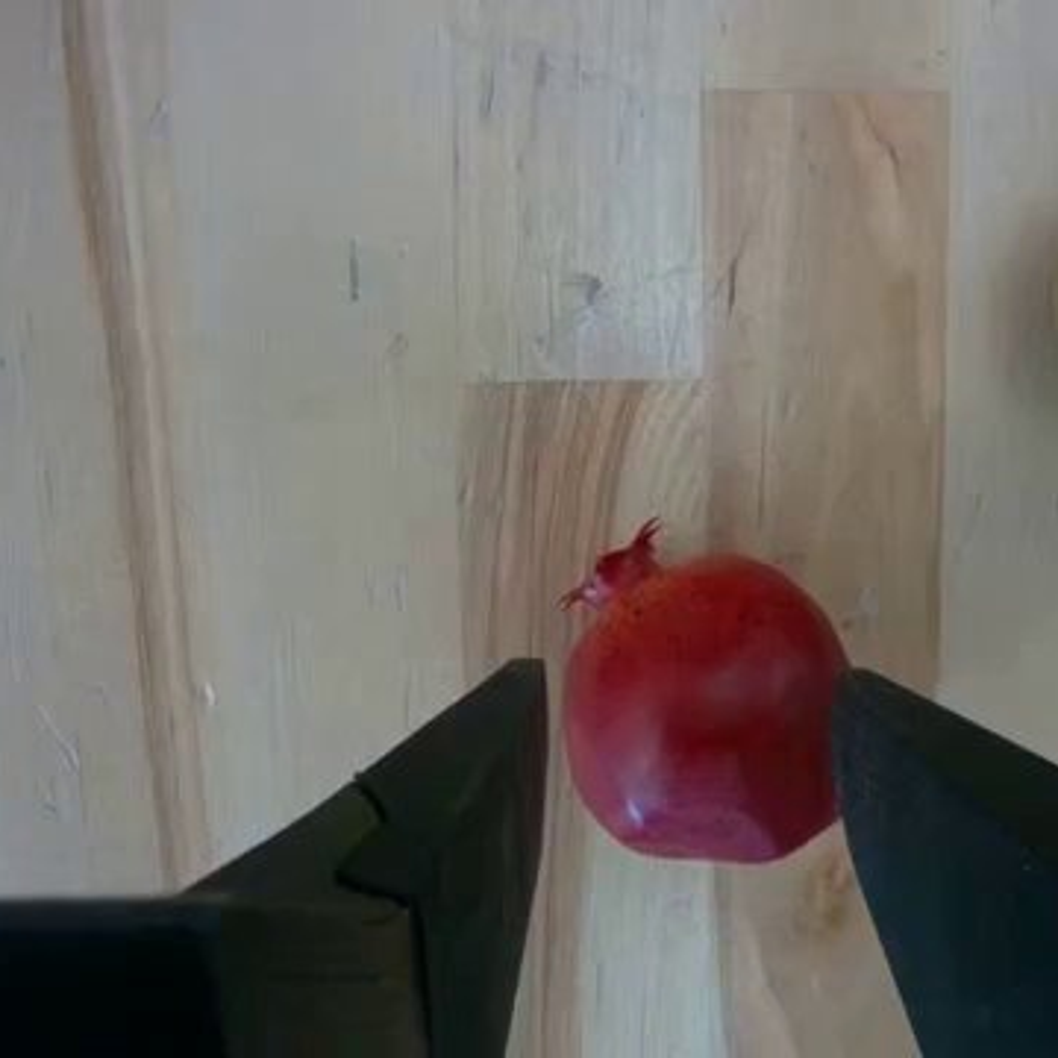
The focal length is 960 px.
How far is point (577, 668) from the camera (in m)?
0.14
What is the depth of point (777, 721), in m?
0.13
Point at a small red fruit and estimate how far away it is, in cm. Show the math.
Pixel: (703, 656)
Edges: (690, 856), (708, 557)
Size in the image = sqrt((708 - 690)**2 + (856 - 557)**2) = 300 px
Actual size ~ 4.3 cm
Depth = focal length * actual size / size in the image = 960 * 4.3 / 300 = 13.8 cm
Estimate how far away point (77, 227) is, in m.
0.15
